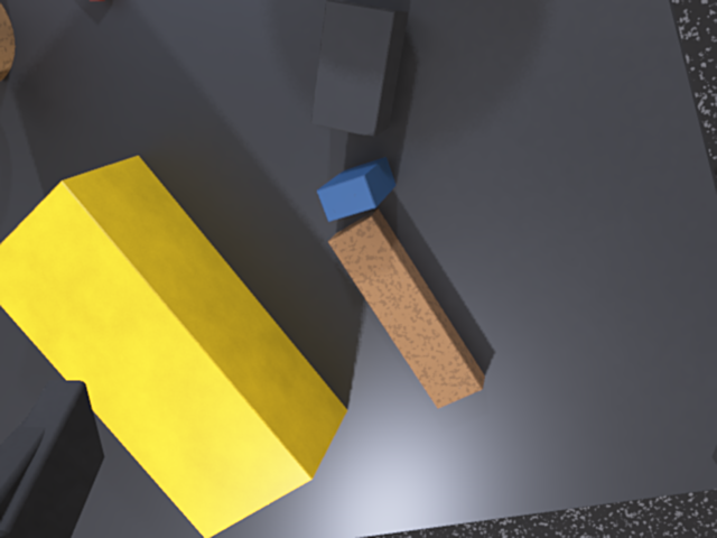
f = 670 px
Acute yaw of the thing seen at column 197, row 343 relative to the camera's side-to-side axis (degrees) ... 50 degrees
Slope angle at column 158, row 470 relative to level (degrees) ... 0 degrees
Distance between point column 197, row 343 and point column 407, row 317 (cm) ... 14.6 centimeters
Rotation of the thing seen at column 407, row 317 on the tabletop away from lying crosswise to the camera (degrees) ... 56 degrees
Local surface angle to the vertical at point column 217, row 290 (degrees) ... 0 degrees
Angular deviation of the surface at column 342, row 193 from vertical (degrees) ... 90 degrees
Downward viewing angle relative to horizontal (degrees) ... 65 degrees
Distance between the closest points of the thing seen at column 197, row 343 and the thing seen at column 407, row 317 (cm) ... 7.6 centimeters
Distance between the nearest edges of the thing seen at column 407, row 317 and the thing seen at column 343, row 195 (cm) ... 1.2 centimeters
